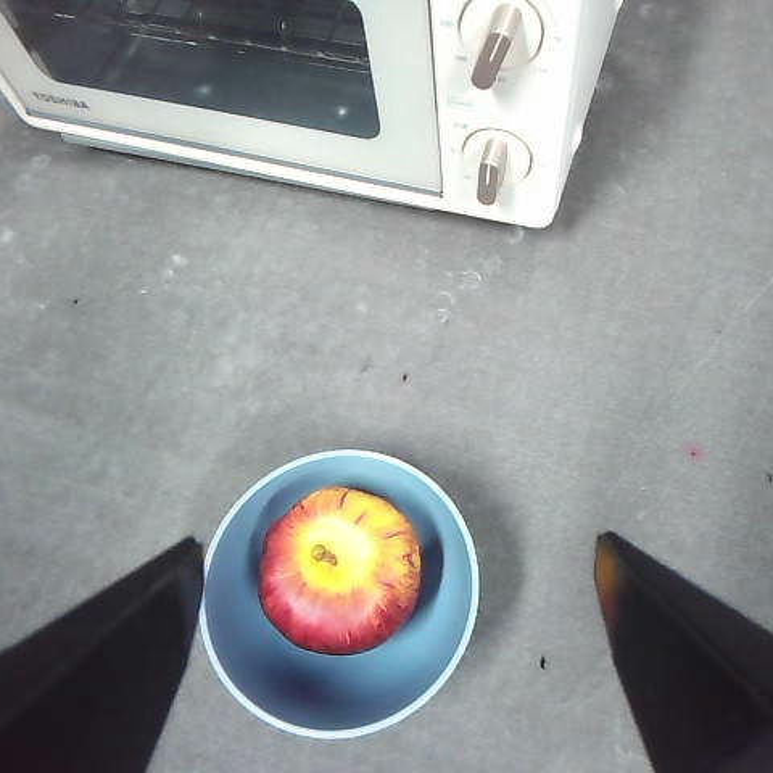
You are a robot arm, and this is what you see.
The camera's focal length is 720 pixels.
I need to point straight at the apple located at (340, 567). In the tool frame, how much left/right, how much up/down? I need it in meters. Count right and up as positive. -0.025, -0.110
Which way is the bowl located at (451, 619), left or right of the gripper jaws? right
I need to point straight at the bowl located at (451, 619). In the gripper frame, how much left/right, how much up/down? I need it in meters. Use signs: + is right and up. 0.023, -0.143
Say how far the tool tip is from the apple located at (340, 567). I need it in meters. 0.190
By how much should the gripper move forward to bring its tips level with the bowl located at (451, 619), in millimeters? 160
